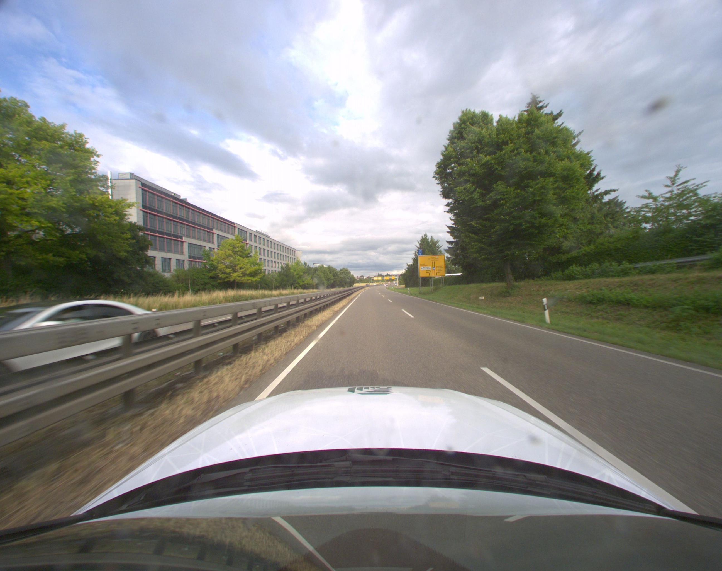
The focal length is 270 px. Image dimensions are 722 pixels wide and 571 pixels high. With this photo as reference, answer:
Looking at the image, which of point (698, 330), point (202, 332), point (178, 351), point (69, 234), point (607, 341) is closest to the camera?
point (178, 351)

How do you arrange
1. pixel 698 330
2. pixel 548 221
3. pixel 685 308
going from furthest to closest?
pixel 548 221
pixel 685 308
pixel 698 330

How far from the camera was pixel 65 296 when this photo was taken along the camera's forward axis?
2139cm

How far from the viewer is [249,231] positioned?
79.2 m

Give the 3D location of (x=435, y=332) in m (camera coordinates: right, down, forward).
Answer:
(2.18, 1.51, 8.53)

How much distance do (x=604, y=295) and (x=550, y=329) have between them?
19.0 ft

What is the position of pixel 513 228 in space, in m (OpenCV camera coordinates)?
(9.09, -3.39, 16.64)

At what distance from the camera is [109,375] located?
103 inches

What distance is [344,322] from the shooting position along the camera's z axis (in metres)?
11.3

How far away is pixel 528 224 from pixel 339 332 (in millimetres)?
13391

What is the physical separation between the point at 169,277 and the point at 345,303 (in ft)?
111

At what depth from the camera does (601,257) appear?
65.1ft

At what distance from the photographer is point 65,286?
21.3 meters

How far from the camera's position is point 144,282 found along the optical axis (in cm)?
2639

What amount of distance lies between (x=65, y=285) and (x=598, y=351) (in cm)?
3284

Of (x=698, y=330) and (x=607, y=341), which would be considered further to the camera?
(x=698, y=330)

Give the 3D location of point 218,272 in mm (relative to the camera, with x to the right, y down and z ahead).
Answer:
(-22999, -1788, 42148)

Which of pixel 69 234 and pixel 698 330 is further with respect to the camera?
pixel 69 234

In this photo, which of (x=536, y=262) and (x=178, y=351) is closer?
(x=178, y=351)

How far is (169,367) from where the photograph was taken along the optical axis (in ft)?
11.3

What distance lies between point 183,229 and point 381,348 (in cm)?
5776

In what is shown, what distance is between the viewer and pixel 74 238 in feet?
66.7

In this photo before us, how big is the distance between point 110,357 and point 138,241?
103 feet
